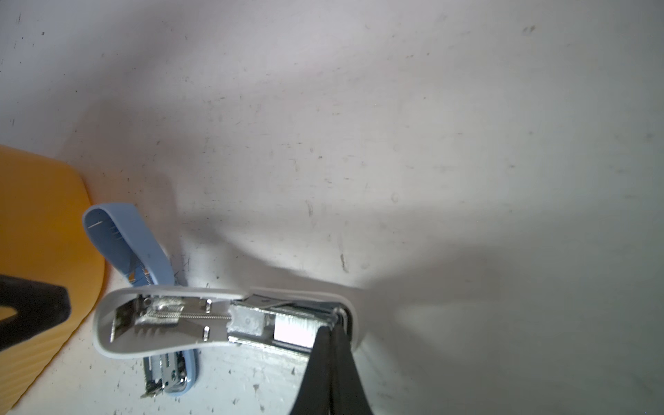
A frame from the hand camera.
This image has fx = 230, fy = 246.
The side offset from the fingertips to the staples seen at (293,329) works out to 1.6 centimeters left.
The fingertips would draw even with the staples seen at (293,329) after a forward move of 0.8 centimeters.
